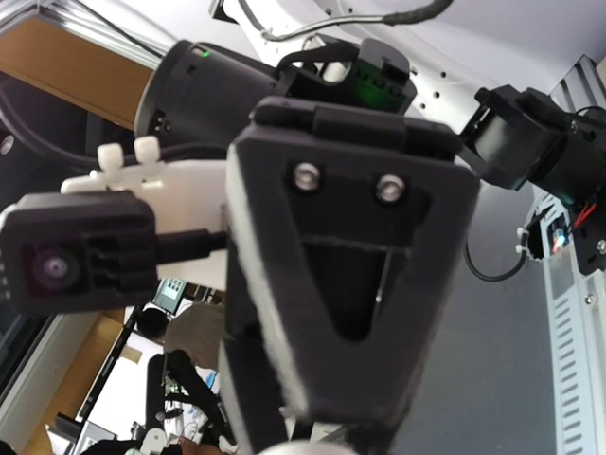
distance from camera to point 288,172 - 11 cm
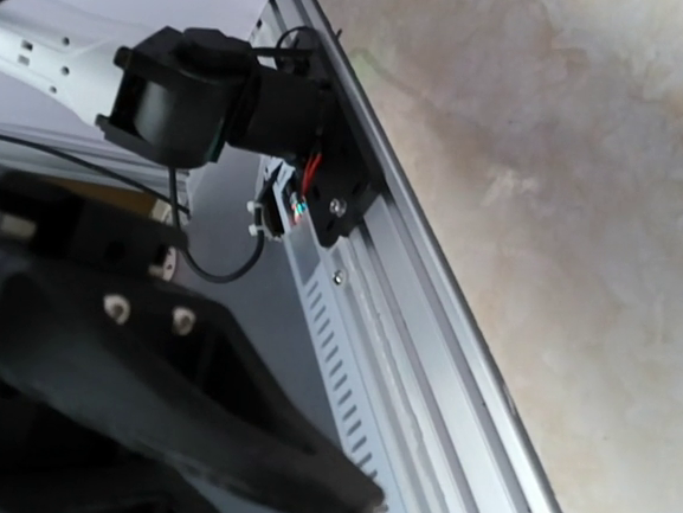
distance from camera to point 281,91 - 40 cm
